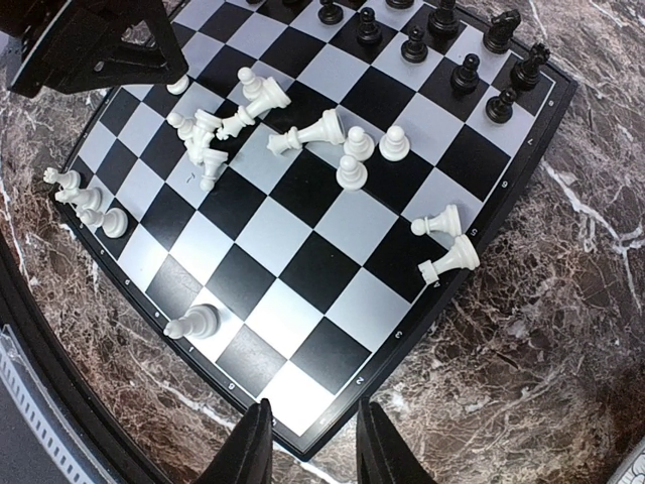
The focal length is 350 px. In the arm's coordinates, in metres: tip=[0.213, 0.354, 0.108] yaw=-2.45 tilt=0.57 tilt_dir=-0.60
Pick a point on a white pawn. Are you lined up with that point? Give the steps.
White pawn: at (395, 143)
Spot straight below the gripper: (341, 358)
Gap right in the image: about 0.028 m
Gap up in the image: about 0.105 m
Image right, in the arm's axes = (cos(yaw), sin(yaw)) = (cos(-2.45), sin(-2.45)) = (-0.770, -0.638)
Image up, in the arm's axes = (-sin(yaw), cos(yaw)) = (0.638, -0.770)
Move = gap right * image right + gap up * image up = 0.028 * (-0.770, -0.638) + 0.105 * (0.638, -0.770) = (0.045, -0.099) m
Goal = tip + move = (0.213, 0.354) + (0.045, -0.099) = (0.258, 0.255) m
Length of the move = sqrt(0.045^2 + (-0.099)^2) = 0.109 m
Lined up (within 0.02 m)? 0.109 >= 0.02, so no
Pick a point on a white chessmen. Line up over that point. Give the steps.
White chessmen: at (200, 322)
Spot straight below the gripper: (341, 358)
Gap right in the image: about -0.075 m
Gap up in the image: about 0.017 m
Image right, in the arm's axes = (cos(yaw), sin(yaw)) = (cos(-2.45), sin(-2.45)) = (-0.770, -0.638)
Image up, in the arm's axes = (-sin(yaw), cos(yaw)) = (0.638, -0.770)
Move = gap right * image right + gap up * image up = -0.075 * (-0.770, -0.638) + 0.017 * (0.638, -0.770) = (0.069, 0.035) m
Goal = tip + move = (0.213, 0.354) + (0.069, 0.035) = (0.282, 0.389) m
Length of the move = sqrt(0.069^2 + 0.035^2) = 0.077 m
Lined up already (within 0.02 m)? 0.077 >= 0.02, so no
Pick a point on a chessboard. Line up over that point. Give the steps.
Chessboard: at (305, 264)
Spot straight below the gripper: (341, 358)
Gap right in the image: about -0.018 m
Gap up in the image: about 0.049 m
Image right, in the arm's axes = (cos(yaw), sin(yaw)) = (cos(-2.45), sin(-2.45)) = (-0.770, -0.638)
Image up, in the arm's axes = (-sin(yaw), cos(yaw)) = (0.638, -0.770)
Move = gap right * image right + gap up * image up = -0.018 * (-0.770, -0.638) + 0.049 * (0.638, -0.770) = (0.045, -0.026) m
Goal = tip + move = (0.213, 0.354) + (0.045, -0.026) = (0.258, 0.328) m
Length of the move = sqrt(0.045^2 + (-0.026)^2) = 0.052 m
Lined up already (within 0.02 m)? 0.052 >= 0.02, so no
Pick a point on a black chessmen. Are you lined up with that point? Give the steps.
Black chessmen: at (413, 49)
Spot straight below the gripper: (341, 358)
Gap right in the image: about 0.045 m
Gap up in the image: about 0.166 m
Image right, in the arm's axes = (cos(yaw), sin(yaw)) = (cos(-2.45), sin(-2.45)) = (-0.770, -0.638)
Image up, in the arm's axes = (-sin(yaw), cos(yaw)) = (0.638, -0.770)
Move = gap right * image right + gap up * image up = 0.045 * (-0.770, -0.638) + 0.166 * (0.638, -0.770) = (0.071, -0.157) m
Goal = tip + move = (0.213, 0.354) + (0.071, -0.157) = (0.284, 0.197) m
Length of the move = sqrt(0.071^2 + (-0.157)^2) = 0.172 m
Lined up (within 0.02 m)? 0.172 >= 0.02, so no
